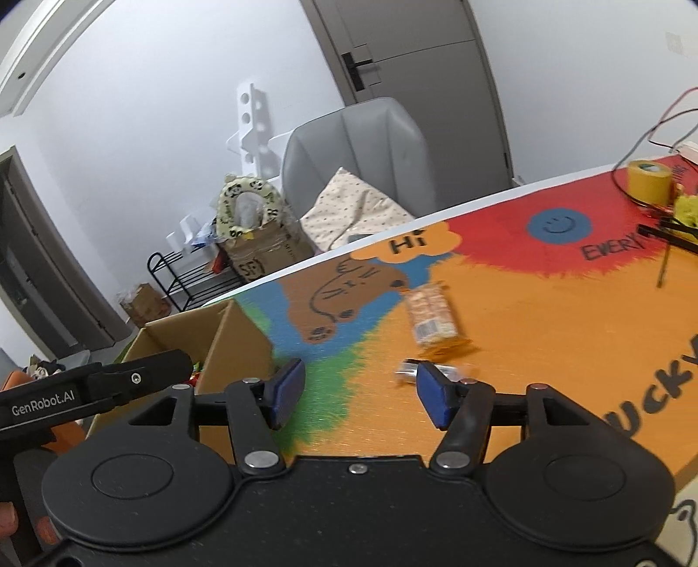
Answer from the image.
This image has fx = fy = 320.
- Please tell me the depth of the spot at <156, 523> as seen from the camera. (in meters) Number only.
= 0.034
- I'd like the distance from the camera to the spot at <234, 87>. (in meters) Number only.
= 1.458
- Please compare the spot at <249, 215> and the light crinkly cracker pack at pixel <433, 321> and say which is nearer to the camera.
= light crinkly cracker pack at pixel <433, 321>
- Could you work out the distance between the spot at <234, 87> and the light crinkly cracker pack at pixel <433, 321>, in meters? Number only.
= 1.793
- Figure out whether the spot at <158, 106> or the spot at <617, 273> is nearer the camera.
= spot at <617, 273>
